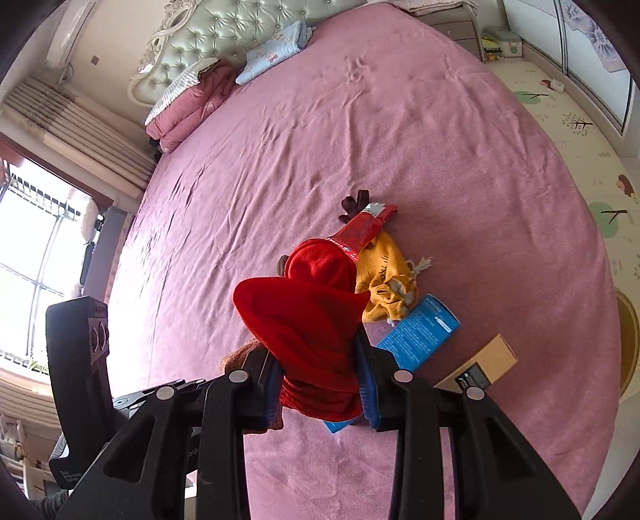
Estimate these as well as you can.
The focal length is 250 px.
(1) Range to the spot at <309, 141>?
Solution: around 49.0 centimetres
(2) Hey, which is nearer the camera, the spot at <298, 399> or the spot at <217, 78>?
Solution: the spot at <298, 399>
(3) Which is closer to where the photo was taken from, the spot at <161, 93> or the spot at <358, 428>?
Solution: the spot at <358, 428>
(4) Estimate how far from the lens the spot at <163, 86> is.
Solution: around 126.1 centimetres
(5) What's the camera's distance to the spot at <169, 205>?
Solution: around 89.9 centimetres
